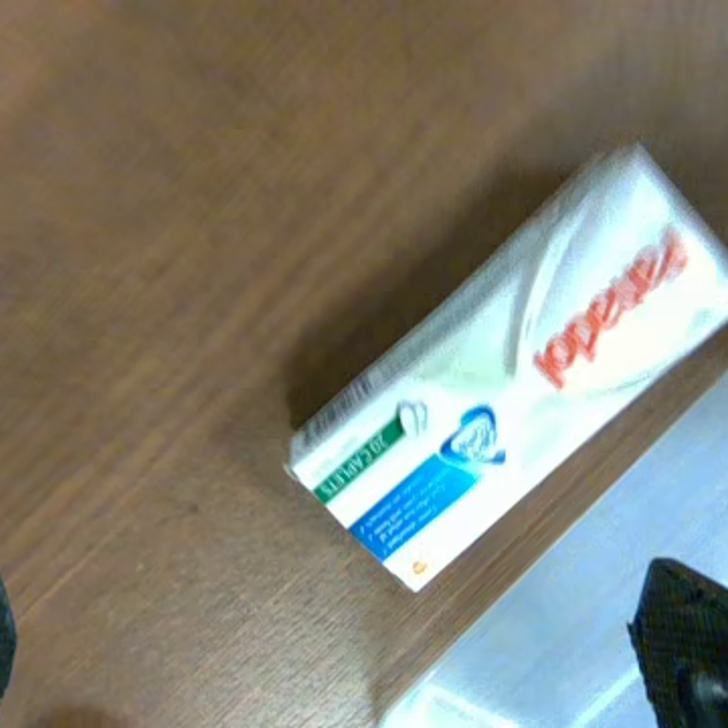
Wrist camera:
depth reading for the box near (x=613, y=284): 17cm
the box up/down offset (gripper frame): up by 2cm
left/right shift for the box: right by 7cm
